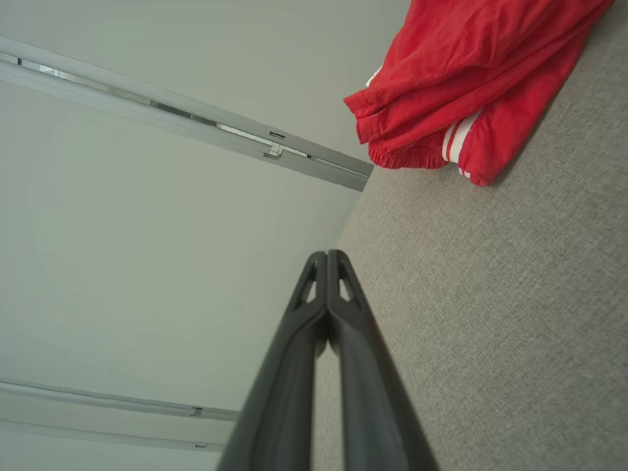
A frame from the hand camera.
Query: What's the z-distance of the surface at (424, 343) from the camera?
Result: I'd say 23.4cm.
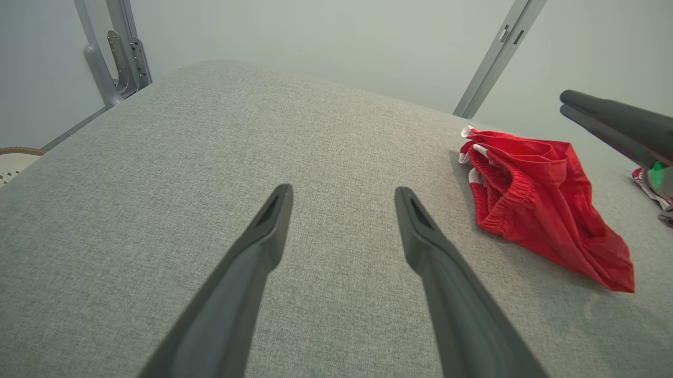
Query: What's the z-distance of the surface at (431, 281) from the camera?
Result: I'd say 7.6cm.
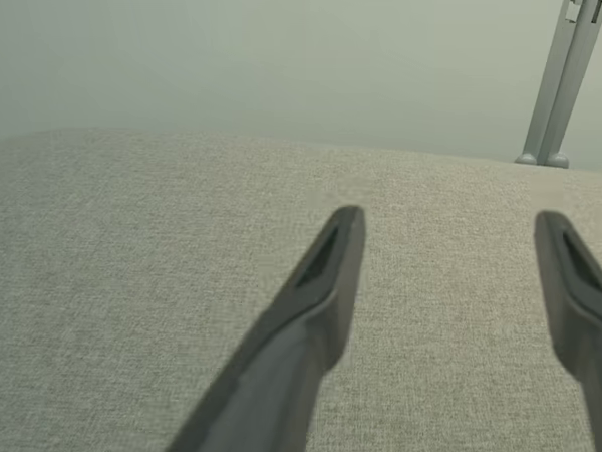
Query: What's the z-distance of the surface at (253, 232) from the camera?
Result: I'd say 35.9cm.
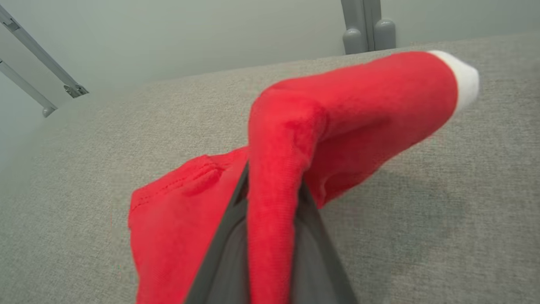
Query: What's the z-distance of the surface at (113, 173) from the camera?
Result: I'd say 31.9cm.
